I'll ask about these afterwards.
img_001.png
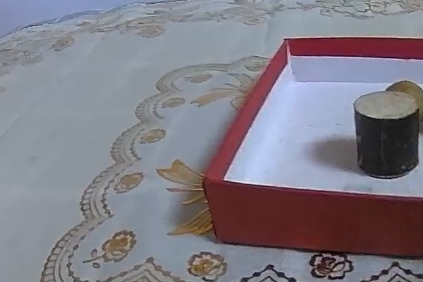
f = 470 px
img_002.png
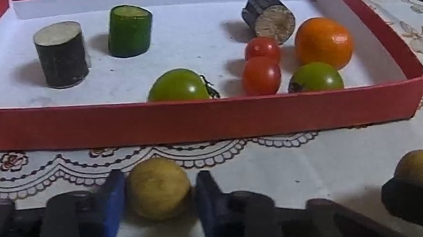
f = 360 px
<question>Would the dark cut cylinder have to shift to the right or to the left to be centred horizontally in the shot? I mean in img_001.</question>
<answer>left</answer>
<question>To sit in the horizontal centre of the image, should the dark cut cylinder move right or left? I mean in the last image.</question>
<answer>right</answer>
